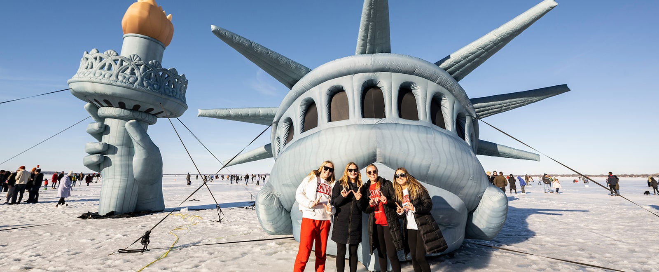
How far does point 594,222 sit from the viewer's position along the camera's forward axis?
28.9ft

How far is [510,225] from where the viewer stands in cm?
862

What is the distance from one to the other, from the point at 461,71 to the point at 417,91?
1.46 meters

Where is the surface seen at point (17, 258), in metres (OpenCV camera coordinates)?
(-5.33, 2.08, 5.00)

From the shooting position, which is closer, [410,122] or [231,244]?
[410,122]

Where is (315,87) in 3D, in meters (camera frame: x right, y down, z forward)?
(-0.25, -0.87, 5.25)

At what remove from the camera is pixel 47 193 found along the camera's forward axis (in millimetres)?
21312

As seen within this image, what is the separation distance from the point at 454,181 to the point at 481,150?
12.5 ft

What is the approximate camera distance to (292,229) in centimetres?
562

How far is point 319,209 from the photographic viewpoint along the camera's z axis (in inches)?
143

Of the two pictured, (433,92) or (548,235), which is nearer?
(433,92)

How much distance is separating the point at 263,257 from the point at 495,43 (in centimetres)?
541

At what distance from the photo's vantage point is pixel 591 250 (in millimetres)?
5598

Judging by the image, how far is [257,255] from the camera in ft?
16.6

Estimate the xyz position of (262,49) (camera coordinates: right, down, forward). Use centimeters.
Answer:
(-129, -166, 562)

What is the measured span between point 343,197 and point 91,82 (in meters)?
9.58

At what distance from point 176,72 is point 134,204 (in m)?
4.77

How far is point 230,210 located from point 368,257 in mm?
9323

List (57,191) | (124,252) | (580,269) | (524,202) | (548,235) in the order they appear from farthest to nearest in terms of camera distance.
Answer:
(57,191), (524,202), (548,235), (124,252), (580,269)

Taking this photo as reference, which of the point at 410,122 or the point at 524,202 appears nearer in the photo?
the point at 410,122

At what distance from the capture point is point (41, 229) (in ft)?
24.7

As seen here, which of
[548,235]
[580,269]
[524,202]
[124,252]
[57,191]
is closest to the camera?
[580,269]

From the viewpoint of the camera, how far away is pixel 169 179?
7612 centimetres
